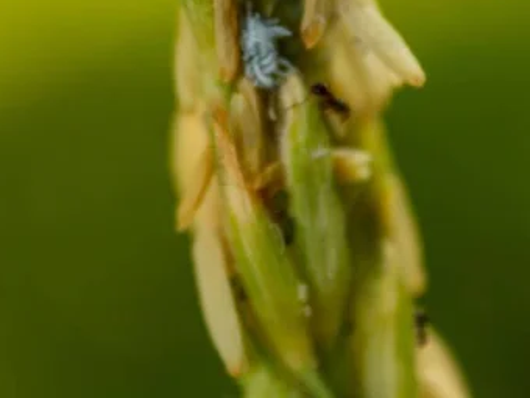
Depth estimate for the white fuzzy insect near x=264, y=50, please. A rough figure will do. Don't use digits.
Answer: Eighty millimetres.
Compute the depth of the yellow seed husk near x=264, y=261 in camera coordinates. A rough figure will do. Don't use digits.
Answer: Eighty-one millimetres.
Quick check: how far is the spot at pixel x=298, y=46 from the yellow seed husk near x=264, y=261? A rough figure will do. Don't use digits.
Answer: Nine millimetres.
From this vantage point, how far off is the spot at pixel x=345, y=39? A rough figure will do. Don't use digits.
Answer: Eighty-three millimetres.
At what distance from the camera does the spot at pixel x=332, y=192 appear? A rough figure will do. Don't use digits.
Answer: Eighty-two millimetres.
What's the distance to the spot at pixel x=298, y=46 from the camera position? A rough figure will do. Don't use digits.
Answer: Eighty-one millimetres.
